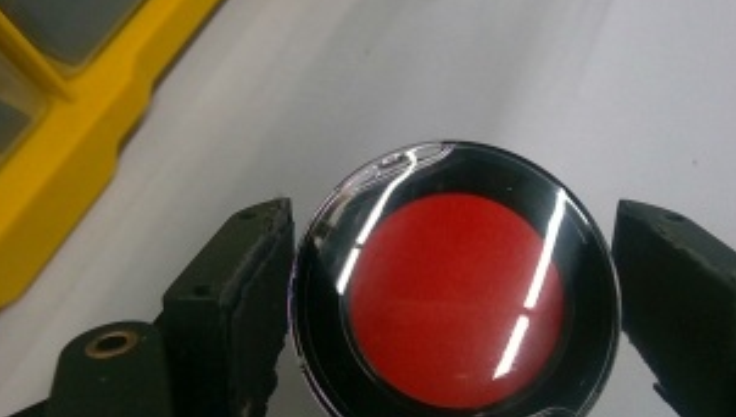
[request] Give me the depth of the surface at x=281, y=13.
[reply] 218 mm
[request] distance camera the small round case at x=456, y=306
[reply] 84 mm
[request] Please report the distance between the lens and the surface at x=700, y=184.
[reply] 175 mm
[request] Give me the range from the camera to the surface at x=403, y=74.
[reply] 203 mm
